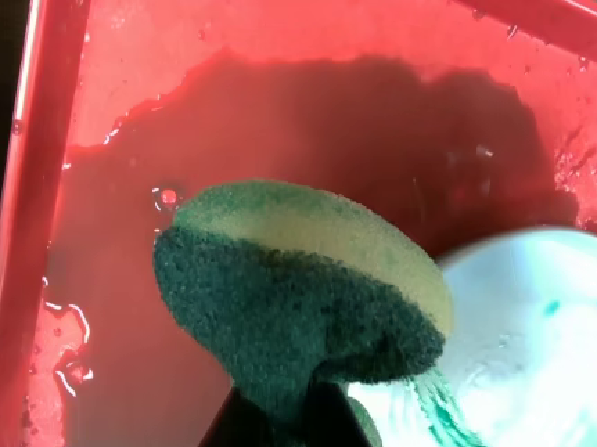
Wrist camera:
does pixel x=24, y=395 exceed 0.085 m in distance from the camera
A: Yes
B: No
A

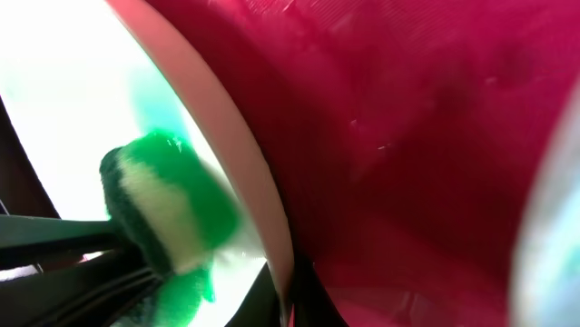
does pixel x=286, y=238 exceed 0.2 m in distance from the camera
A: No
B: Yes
A

